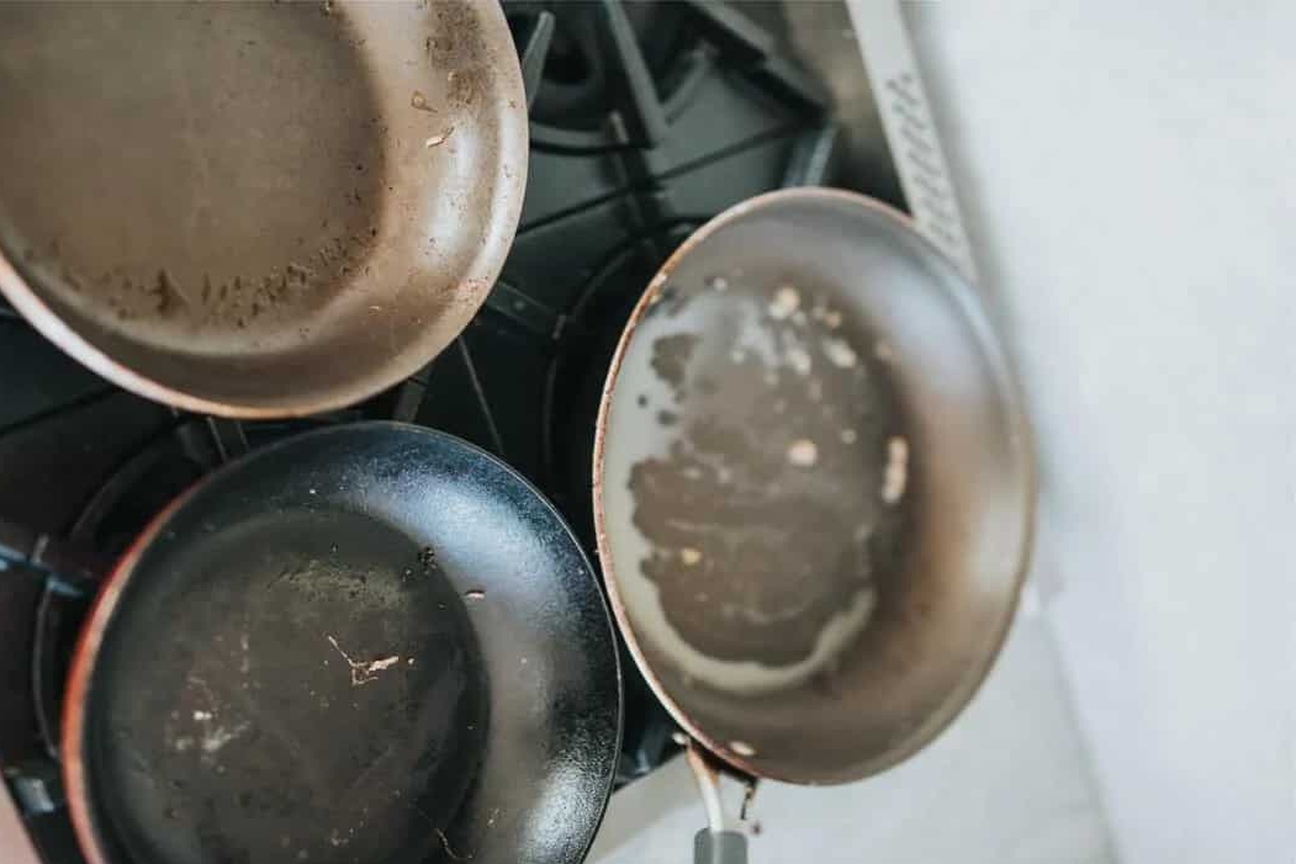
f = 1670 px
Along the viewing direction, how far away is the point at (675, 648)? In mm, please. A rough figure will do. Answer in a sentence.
The distance between the lens and the point at (675, 648) is 694 mm.
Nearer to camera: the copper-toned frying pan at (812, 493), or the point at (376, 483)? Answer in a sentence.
The copper-toned frying pan at (812, 493) and the point at (376, 483) differ in depth, and the closer of them is the point at (376, 483).
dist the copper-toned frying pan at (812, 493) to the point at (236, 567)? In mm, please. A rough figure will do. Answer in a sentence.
The distance separating the copper-toned frying pan at (812, 493) and the point at (236, 567) is roughly 276 mm.
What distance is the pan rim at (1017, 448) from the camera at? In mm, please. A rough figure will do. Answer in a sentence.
The range from the camera to the pan rim at (1017, 448) is 747 mm.
